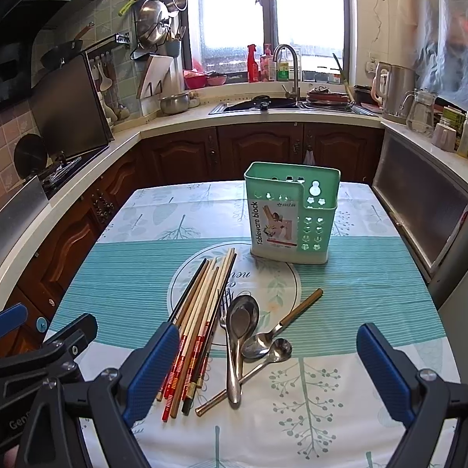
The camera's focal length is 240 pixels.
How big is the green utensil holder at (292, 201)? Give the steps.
True span ≈ 15.2 cm
Opposite edges: (283, 260), (293, 164)
Span in the image = √((293 − 283)² + (260 − 164)²) = 97 px
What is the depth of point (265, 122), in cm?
88.6
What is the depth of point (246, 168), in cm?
103.4
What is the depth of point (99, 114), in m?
0.654
